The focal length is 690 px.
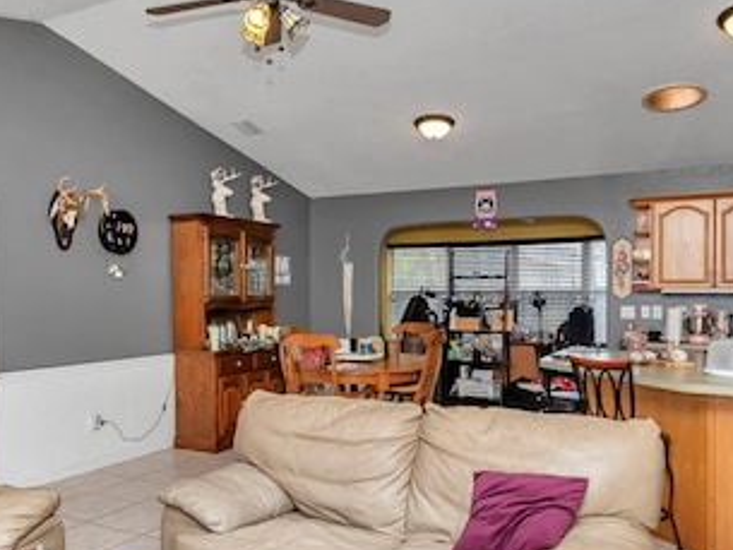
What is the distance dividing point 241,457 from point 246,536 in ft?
2.04

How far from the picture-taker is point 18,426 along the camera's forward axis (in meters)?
4.54

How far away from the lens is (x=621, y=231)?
22.4 ft

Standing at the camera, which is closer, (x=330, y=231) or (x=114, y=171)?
(x=114, y=171)

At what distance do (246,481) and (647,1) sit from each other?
11.6 feet

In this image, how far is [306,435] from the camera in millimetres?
3044

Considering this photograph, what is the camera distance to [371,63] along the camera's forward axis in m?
5.15

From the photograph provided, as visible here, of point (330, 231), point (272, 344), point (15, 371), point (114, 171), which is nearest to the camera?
point (15, 371)

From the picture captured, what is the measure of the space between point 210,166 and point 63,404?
8.63 feet

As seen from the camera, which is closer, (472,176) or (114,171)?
(114,171)

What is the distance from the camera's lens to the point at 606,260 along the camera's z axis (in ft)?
22.9

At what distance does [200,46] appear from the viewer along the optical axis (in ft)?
16.5

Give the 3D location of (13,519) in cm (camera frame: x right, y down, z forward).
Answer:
(-130, 90, 239)

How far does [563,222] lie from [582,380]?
396cm

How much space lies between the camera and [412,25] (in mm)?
4600

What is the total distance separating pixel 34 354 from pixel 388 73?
332cm

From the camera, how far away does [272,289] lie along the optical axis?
6.91m

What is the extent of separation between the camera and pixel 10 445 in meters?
4.49

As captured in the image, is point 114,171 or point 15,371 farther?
point 114,171

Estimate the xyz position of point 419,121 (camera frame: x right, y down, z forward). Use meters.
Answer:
(0.41, -1.28, 5.90)

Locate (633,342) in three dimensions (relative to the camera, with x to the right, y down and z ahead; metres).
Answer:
(1.86, 0.48, 5.13)

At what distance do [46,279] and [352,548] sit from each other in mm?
3356

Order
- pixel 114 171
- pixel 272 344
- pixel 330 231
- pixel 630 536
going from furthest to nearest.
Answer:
pixel 330 231 → pixel 272 344 → pixel 114 171 → pixel 630 536
